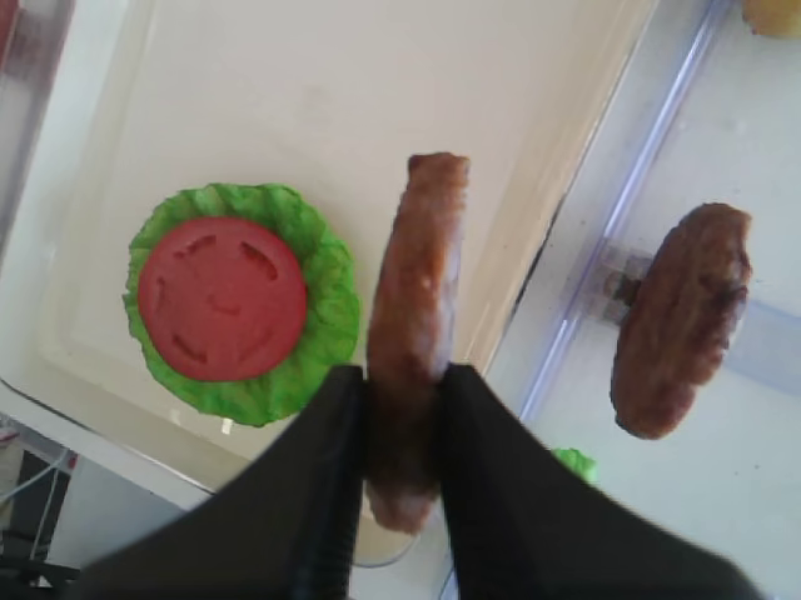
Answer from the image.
Query: wondering how long the dark brown meat patty is
Report lengths in cm.
Result: Approximately 7.5 cm
Query: How wide is the dark brown meat patty, so I know how far to open the claw, in cm?
Result: Approximately 1.5 cm
